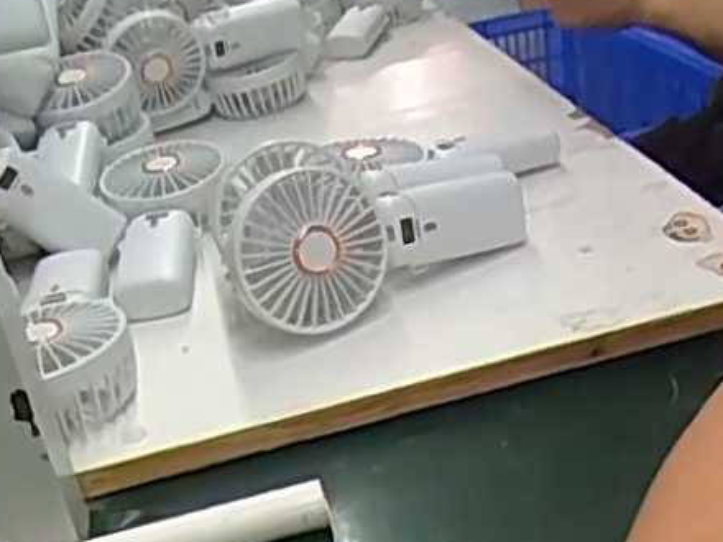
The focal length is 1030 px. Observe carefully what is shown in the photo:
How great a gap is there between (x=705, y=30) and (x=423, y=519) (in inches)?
22.38

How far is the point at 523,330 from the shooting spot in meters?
0.537

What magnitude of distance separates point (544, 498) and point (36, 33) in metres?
0.480

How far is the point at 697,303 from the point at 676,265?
0.044 m

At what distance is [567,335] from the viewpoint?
0.530 m

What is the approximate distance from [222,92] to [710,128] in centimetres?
49.2

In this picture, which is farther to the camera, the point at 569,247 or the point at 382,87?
the point at 382,87

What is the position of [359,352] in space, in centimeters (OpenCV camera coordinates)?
(-0.1, 4.3, 54.9)

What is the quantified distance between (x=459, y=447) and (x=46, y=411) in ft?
0.648

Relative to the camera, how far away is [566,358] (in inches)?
20.82

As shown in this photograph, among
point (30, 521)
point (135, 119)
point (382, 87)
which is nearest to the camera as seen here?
point (30, 521)

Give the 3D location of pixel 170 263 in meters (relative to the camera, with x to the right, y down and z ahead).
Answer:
(-0.122, -0.005, 0.659)

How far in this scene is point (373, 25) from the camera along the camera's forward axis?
108.0 centimetres

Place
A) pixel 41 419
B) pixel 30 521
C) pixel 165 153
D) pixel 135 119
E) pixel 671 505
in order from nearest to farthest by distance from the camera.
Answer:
pixel 671 505
pixel 30 521
pixel 41 419
pixel 165 153
pixel 135 119

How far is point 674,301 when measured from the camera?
0.539 meters

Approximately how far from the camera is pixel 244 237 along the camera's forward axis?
0.528 metres

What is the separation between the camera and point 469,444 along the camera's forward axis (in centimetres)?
50.3

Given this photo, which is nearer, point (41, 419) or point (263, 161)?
point (41, 419)

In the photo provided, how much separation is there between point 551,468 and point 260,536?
138 mm

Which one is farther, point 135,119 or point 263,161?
point 135,119

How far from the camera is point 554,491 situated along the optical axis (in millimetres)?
469

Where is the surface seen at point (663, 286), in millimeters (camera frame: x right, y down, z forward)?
(164, 8, 559)

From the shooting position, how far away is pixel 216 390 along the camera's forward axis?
529 mm
